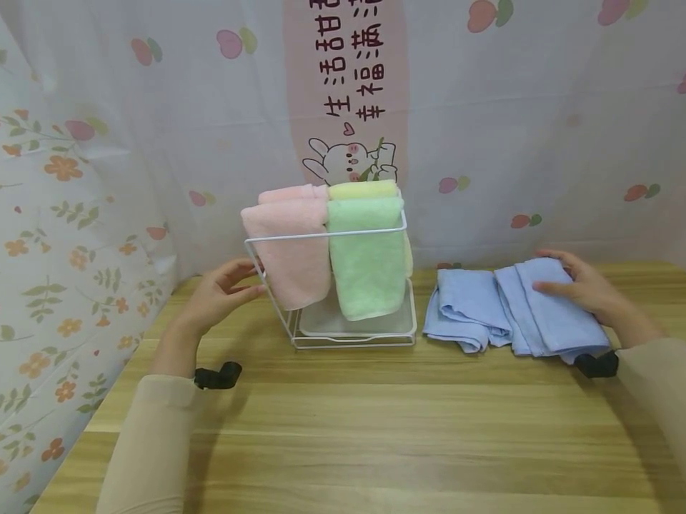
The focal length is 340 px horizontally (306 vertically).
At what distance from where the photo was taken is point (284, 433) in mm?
455

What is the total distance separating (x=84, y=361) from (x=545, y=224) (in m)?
0.796

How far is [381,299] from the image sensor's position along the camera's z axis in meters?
0.478

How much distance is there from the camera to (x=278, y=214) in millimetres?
415

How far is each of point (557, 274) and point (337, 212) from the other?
14.09 inches

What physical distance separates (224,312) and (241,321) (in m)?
0.220

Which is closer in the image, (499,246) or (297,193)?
(297,193)

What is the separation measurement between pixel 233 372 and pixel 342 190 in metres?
0.307

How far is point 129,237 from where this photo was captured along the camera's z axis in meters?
0.585

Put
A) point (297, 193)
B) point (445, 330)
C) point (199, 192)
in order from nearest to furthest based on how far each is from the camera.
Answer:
point (297, 193), point (445, 330), point (199, 192)

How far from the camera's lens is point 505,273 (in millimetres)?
555

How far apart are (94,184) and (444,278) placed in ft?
1.905

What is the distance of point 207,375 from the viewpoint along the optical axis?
0.424 meters

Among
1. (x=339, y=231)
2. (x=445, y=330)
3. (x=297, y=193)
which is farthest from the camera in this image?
(x=445, y=330)

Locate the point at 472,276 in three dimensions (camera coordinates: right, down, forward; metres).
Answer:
(0.231, 0.039, 0.595)

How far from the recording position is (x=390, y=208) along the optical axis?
406 mm

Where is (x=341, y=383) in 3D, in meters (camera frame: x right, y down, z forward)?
(-0.003, 0.213, 0.506)

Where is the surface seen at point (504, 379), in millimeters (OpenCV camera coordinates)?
(234, 198, 485)

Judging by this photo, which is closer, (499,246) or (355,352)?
(355,352)

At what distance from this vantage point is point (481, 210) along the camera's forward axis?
22.87 inches

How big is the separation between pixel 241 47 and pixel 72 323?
48.7cm

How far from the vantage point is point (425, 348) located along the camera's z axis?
545mm

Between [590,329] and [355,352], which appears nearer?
[590,329]
